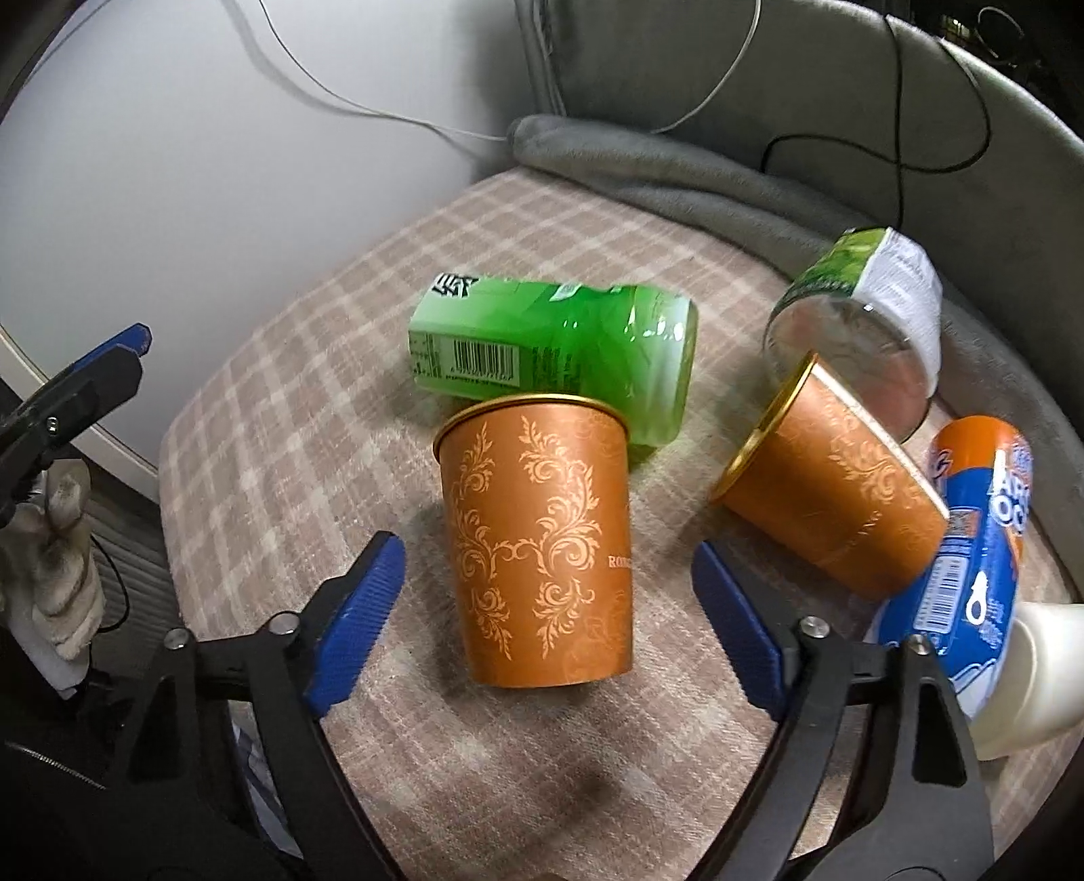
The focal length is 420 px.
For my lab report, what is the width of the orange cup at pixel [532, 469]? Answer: 5.6 centimetres.
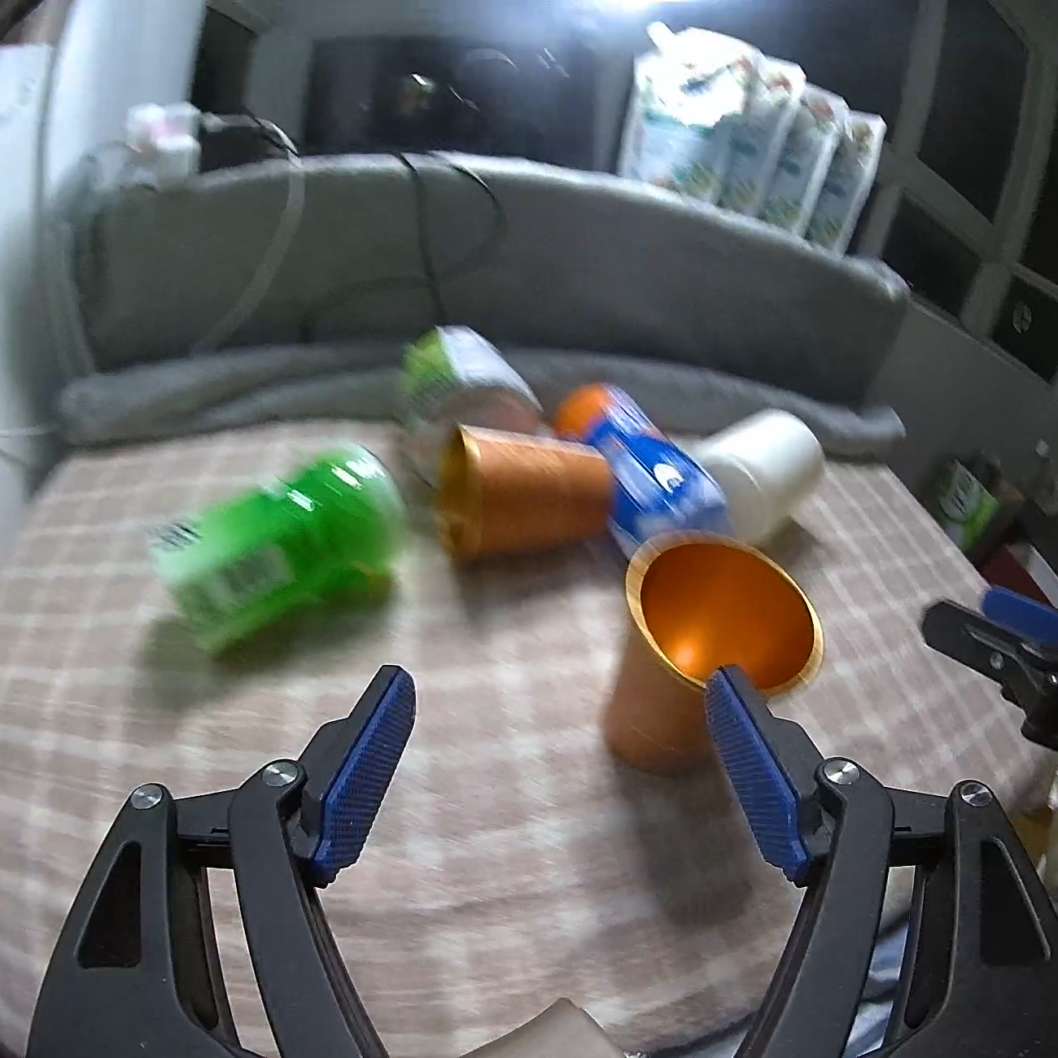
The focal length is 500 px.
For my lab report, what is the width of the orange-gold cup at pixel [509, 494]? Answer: 6.2 centimetres.
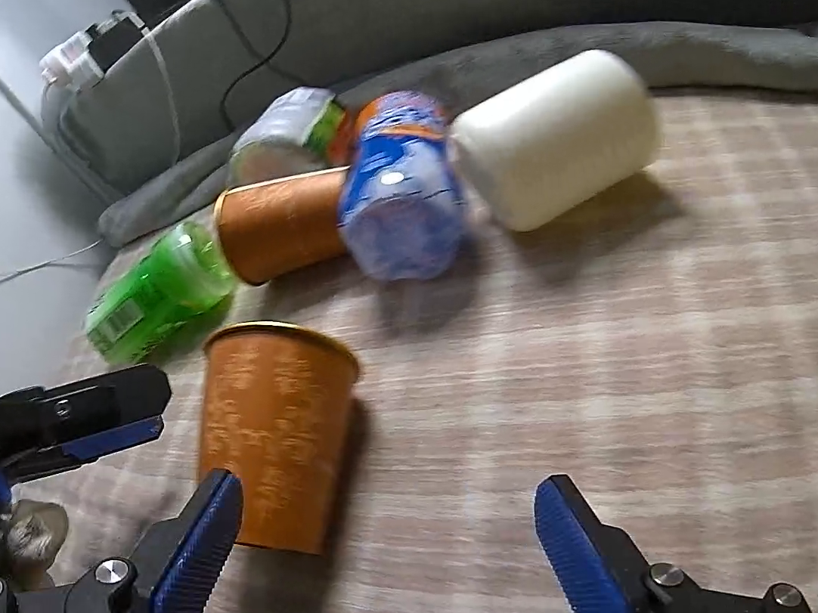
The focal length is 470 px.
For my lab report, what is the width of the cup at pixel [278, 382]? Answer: 5.9 centimetres.
